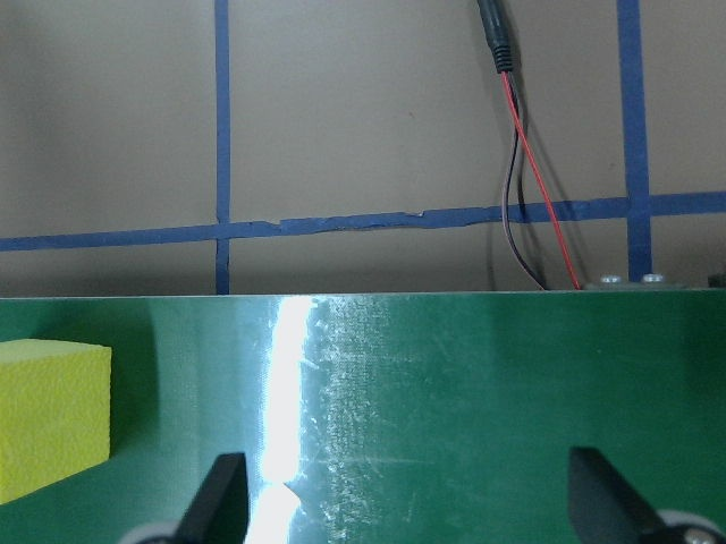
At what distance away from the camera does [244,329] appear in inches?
9.74

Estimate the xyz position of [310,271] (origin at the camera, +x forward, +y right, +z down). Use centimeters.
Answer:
(31.1, -3.4, 0.0)

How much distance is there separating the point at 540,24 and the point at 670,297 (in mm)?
160

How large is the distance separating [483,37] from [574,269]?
0.428 ft

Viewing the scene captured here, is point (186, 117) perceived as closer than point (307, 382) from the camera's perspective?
No

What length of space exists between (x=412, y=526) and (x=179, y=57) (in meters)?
0.315

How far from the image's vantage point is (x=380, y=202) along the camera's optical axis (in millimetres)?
296

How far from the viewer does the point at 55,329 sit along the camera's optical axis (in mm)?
288

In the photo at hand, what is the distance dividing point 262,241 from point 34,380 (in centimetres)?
14.0

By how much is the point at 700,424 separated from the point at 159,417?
0.236 meters

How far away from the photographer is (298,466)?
0.775ft

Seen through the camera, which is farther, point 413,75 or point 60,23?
point 60,23

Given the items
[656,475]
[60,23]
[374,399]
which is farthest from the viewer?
[60,23]

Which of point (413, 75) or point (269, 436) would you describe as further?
point (413, 75)

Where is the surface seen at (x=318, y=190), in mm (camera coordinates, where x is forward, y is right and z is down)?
(310, -29, -47)

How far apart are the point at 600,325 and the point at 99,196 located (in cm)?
33.6

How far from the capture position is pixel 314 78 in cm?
31.2

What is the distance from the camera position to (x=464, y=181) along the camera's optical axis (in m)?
0.279

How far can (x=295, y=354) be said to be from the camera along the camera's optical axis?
0.238 metres

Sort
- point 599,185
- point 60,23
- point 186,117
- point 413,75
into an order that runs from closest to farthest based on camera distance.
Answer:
1. point 599,185
2. point 413,75
3. point 186,117
4. point 60,23

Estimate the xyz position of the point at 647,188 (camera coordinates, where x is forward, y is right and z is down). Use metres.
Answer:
(0.248, 0.133, -0.039)

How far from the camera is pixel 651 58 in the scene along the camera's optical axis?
0.816 feet

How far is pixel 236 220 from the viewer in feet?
1.081
